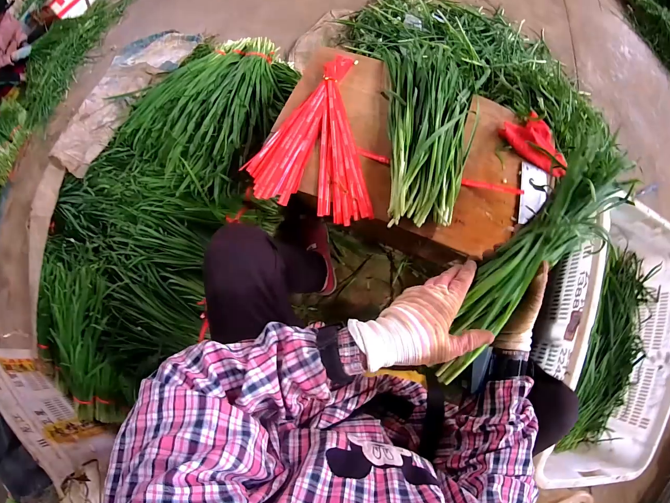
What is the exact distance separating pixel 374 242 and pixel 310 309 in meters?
0.244

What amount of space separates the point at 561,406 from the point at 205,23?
1739 millimetres

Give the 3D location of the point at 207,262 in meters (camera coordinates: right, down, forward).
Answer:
(-0.184, 0.016, 0.434)

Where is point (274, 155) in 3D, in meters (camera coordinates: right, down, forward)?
(-0.117, -0.182, 0.586)

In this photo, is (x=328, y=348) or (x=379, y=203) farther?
(x=379, y=203)

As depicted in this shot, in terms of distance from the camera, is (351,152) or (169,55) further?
(169,55)

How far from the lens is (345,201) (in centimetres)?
57.4

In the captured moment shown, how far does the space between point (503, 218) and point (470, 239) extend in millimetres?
86

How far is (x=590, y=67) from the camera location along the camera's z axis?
94.4 centimetres

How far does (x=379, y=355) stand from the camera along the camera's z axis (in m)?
0.300

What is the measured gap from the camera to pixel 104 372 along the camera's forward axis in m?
0.673

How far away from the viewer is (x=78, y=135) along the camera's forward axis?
69.8cm

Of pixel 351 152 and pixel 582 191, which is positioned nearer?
pixel 582 191

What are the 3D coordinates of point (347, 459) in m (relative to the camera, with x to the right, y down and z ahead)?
(0.009, 0.207, 0.269)

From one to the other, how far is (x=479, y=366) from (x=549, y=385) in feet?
0.568

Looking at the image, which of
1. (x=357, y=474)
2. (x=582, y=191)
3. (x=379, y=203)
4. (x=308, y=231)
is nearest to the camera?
(x=357, y=474)

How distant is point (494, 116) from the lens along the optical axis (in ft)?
1.930

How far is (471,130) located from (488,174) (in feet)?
0.320

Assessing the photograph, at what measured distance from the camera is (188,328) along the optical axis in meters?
0.699

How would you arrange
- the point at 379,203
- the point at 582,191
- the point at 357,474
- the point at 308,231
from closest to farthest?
the point at 357,474 → the point at 582,191 → the point at 379,203 → the point at 308,231

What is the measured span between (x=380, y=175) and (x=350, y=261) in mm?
324

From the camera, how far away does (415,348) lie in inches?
11.86

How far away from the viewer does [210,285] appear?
0.429m
